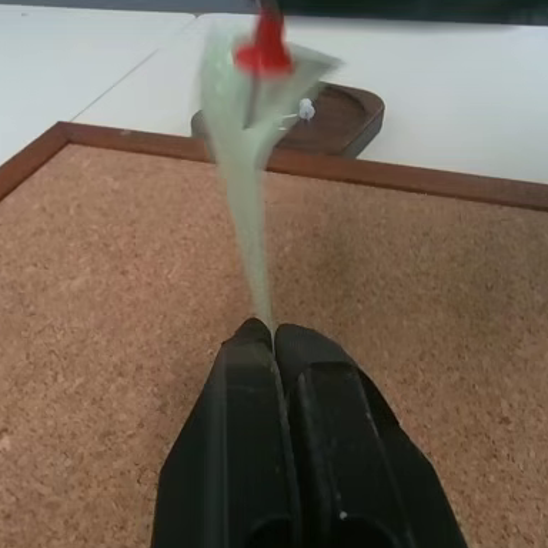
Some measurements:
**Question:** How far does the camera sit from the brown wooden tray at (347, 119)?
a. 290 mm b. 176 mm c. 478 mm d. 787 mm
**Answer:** a

